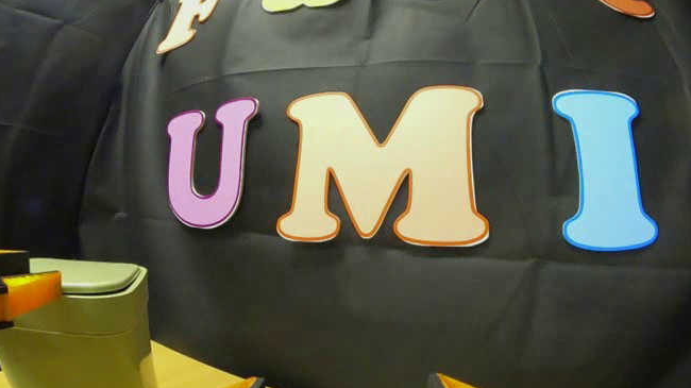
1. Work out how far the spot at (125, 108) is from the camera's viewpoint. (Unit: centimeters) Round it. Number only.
85
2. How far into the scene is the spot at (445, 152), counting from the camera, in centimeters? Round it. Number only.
52
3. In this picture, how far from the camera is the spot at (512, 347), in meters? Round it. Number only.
0.43
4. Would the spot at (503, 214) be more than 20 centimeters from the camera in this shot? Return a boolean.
True
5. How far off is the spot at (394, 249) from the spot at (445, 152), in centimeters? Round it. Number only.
19
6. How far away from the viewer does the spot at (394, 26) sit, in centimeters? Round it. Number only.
62
